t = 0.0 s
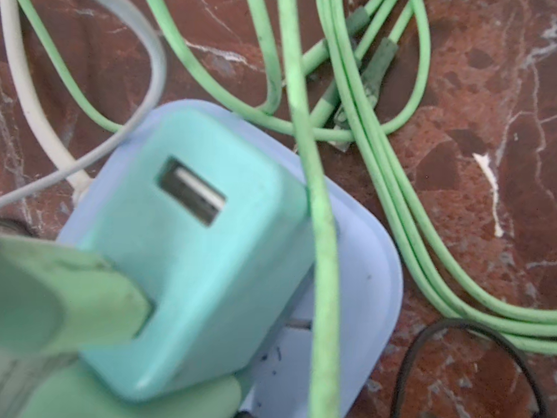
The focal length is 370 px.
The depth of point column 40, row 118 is seventeen centimetres.
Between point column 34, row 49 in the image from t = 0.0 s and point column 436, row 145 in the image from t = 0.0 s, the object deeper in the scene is point column 34, row 49 in the image from t = 0.0 s.
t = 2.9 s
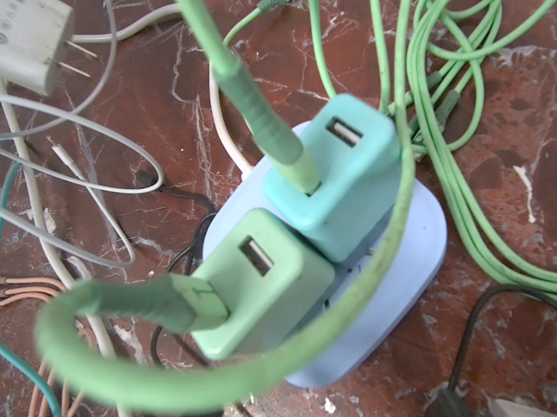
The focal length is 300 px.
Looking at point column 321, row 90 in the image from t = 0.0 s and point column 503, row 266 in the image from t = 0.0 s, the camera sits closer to point column 503, row 266 in the image from t = 0.0 s.
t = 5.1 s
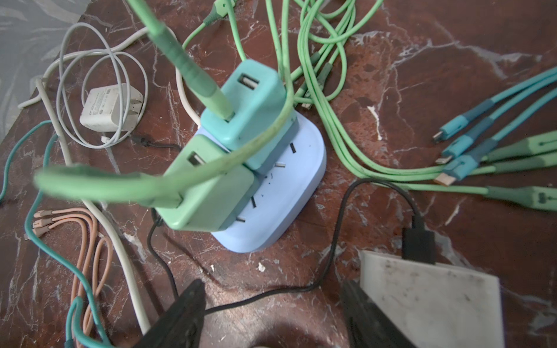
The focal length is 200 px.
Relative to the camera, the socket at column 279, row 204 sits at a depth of twelve centimetres.
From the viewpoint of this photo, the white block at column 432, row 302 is ten centimetres away.
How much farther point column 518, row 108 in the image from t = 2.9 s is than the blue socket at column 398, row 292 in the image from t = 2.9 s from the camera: three centimetres.
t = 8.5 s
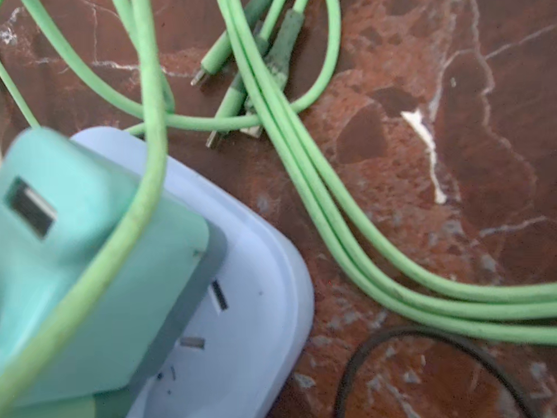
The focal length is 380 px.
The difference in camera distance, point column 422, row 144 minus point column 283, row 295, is three centimetres.
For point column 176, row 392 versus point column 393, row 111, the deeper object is point column 393, row 111.
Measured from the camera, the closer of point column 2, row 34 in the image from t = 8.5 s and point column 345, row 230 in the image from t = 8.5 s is point column 345, row 230 in the image from t = 8.5 s.
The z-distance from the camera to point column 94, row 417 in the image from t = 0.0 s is six centimetres.
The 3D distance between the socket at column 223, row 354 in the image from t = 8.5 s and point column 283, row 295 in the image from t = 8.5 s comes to two centimetres.
